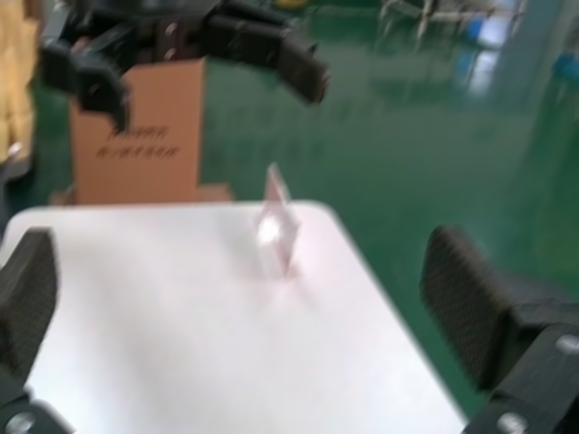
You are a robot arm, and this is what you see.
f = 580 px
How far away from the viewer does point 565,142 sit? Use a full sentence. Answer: The distance between the lens and point 565,142 is 2.84m.
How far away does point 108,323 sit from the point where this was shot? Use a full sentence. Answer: From the lens, point 108,323 is about 0.69m away.
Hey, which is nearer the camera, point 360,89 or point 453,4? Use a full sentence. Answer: From the camera's viewpoint, the closer of point 360,89 and point 453,4 is point 360,89.
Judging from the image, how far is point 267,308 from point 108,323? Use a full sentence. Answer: A straight line from point 267,308 to point 108,323 would be 0.20m long.
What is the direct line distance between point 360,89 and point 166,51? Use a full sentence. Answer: The straight-line distance between point 360,89 and point 166,51 is 3.13m.
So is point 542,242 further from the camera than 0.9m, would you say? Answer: Yes.
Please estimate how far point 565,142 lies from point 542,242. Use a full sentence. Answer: Point 565,142 and point 542,242 are 0.90m apart.
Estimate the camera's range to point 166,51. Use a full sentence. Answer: Point 166,51 lies at roughly 0.31m from the camera.
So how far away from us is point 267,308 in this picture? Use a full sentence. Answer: The z-distance from the camera to point 267,308 is 0.74m.
